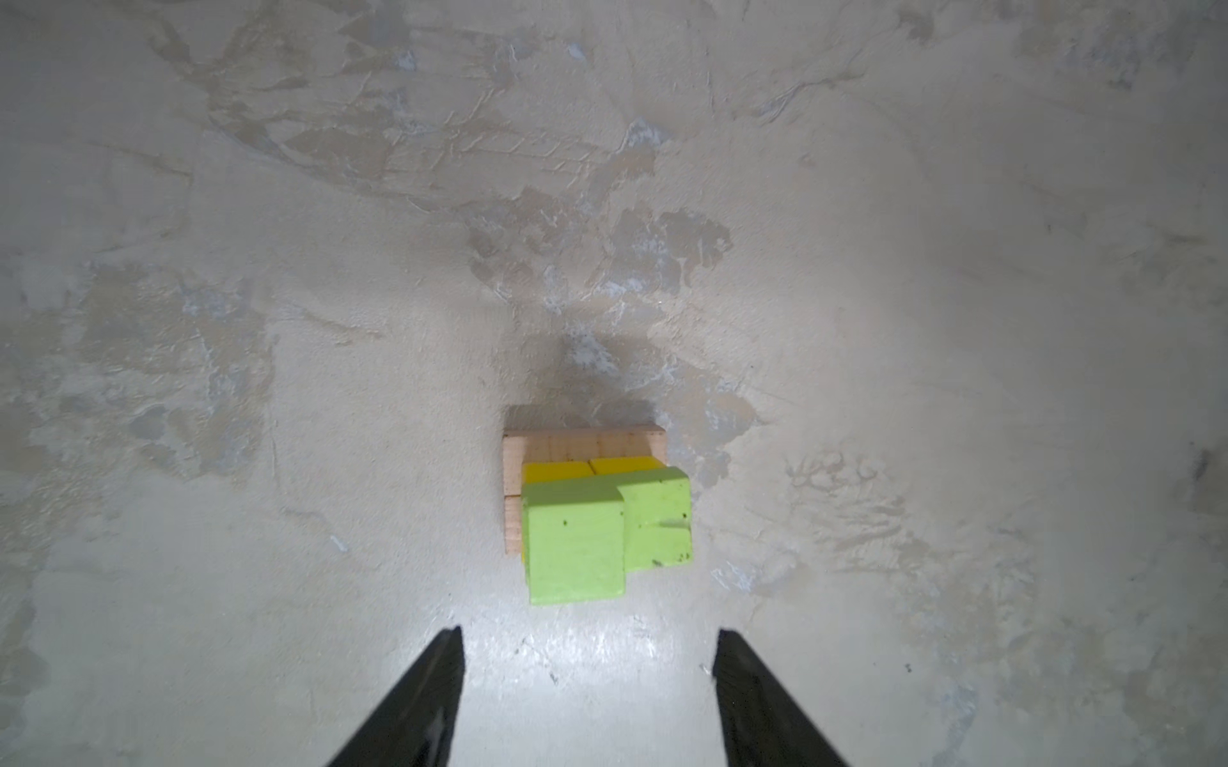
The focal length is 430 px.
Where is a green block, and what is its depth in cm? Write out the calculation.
Pixel: (569, 509)
Edge pixels: (522, 545), (623, 535)
Size in pixels = √((623 − 522)² + (545 − 535)²) = 101 px
True size ≈ 3.1 cm
Distance from the camera = focal length × true size ÷ size in pixels = 430 × 3.1 ÷ 101 = 13.2 cm
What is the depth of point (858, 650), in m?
0.237
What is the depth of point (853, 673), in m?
0.237
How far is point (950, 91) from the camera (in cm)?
23.2
